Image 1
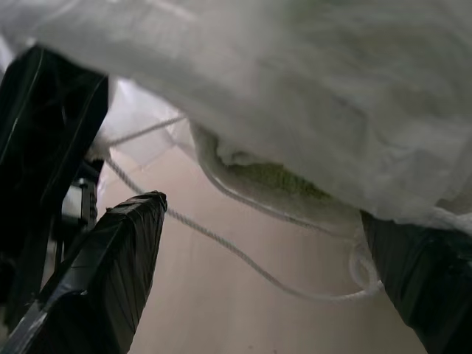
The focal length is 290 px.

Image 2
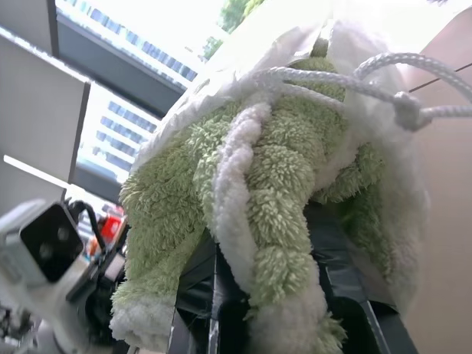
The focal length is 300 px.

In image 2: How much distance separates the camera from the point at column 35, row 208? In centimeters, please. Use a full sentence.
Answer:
The point at column 35, row 208 sits 17.5cm from the camera.
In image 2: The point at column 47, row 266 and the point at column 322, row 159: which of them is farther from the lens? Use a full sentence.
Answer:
Ranking the point at column 47, row 266 and the point at column 322, row 159 by depth, the farther comes out as the point at column 47, row 266.
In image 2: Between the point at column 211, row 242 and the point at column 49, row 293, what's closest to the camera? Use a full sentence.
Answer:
When the point at column 211, row 242 and the point at column 49, row 293 are compared by distance to the camera, the closer is the point at column 211, row 242.
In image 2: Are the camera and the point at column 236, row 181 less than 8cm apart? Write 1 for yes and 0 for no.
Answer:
1
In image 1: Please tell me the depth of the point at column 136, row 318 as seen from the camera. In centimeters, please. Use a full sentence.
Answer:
The camera depth at the point at column 136, row 318 is 7.4cm.
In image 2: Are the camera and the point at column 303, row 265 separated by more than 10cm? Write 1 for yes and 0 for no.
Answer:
0
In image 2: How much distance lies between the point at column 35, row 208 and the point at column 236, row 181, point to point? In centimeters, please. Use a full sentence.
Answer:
The estimated distance from the point at column 236, row 181 to the point at column 35, row 208 is 16.6cm.
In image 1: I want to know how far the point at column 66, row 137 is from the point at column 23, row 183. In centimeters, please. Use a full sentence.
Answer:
The estimated distance from the point at column 23, row 183 to the point at column 66, row 137 is 1.7cm.
